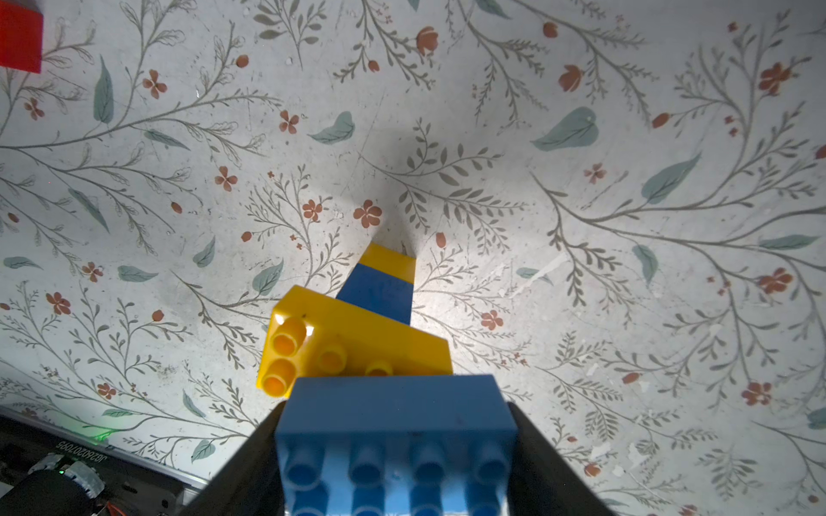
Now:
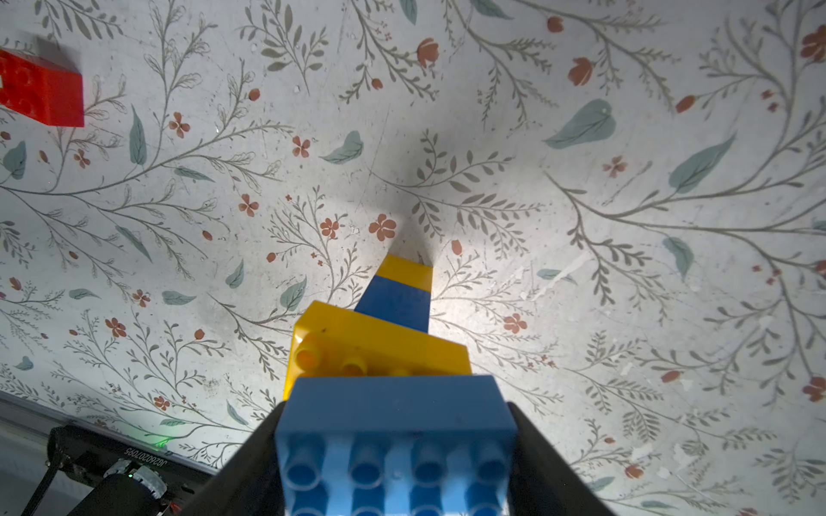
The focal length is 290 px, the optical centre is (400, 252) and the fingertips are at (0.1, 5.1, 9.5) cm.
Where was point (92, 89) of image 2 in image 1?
[54, 32]
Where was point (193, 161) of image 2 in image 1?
[167, 125]
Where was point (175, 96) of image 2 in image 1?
[152, 52]
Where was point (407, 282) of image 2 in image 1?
[390, 272]
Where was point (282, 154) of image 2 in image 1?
[267, 127]
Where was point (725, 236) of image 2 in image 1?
[686, 247]
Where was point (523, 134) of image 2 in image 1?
[513, 133]
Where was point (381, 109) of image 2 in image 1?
[376, 93]
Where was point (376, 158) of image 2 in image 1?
[367, 142]
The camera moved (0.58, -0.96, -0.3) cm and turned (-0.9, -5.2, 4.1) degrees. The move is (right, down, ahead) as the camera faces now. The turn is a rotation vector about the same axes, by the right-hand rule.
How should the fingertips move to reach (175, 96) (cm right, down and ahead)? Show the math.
In image 1: (152, 52)
Lens distortion: small, but non-square pixels can throw off triangulation
Estimated depth ≈ 18.2 cm
Right of the camera ≈ -14.2 cm
Down from the camera ≈ -9.2 cm
Offset = (right, down, depth) - fingertips = (-14.2, -9.2, 18.2) - (0.1, 5.1, 9.5) = (-14.3, -14.3, 8.7) cm
Would closing now pinch that exact spot? no
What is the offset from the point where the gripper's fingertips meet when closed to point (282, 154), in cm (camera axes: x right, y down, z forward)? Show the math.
In image 1: (267, 127)
Lens distortion: small, but non-square pixels can throw off triangulation
Estimated depth ≈ 18.2 cm
Right of the camera ≈ -7.4 cm
Down from the camera ≈ -5.8 cm
Offset = (right, down, depth) - fingertips = (-7.4, -5.8, 18.2) - (0.1, 5.1, 9.5) = (-7.5, -10.9, 8.7) cm
Would closing now pinch that exact spot? no
